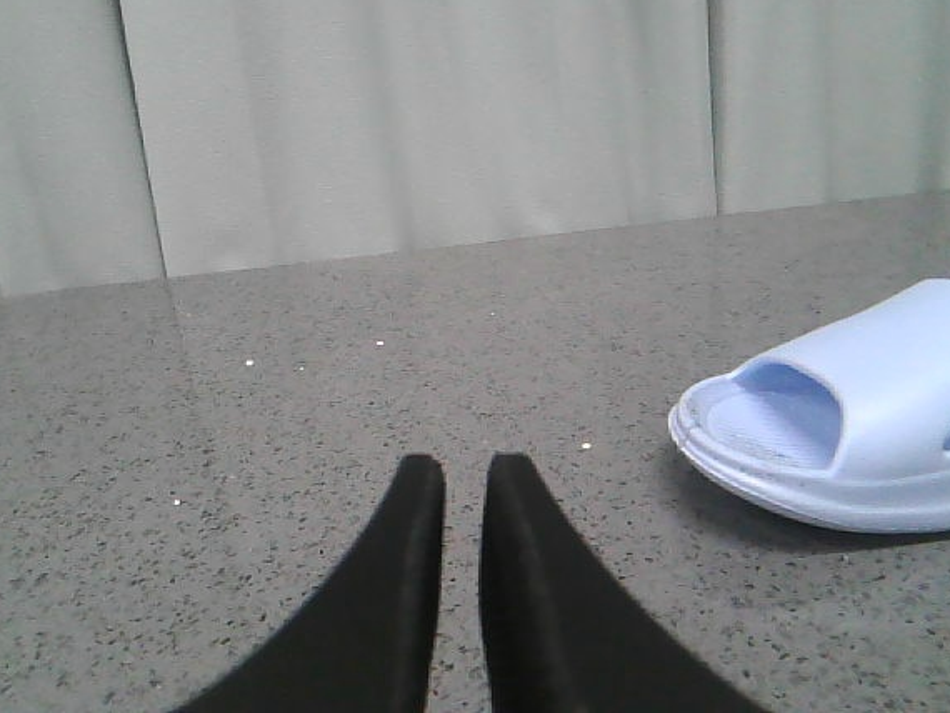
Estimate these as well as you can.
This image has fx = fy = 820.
Could you tell me how far to the left or right the slipper at x=859, y=428 is from the fingers? 5.0 inches right
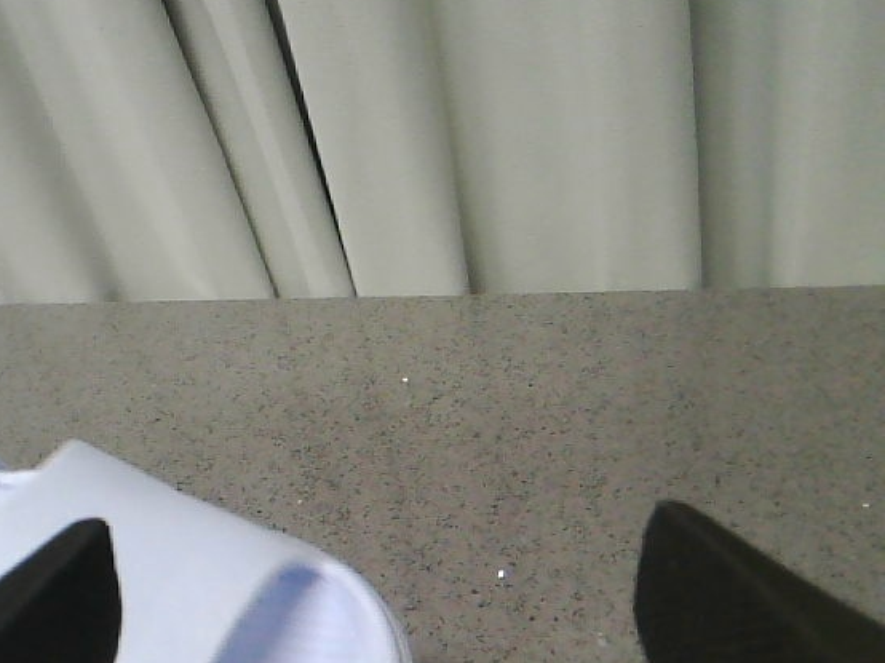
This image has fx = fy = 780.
Could you tell me how far to the left or right the slipper at x=257, y=647 is from the fingers? 1.3 inches left
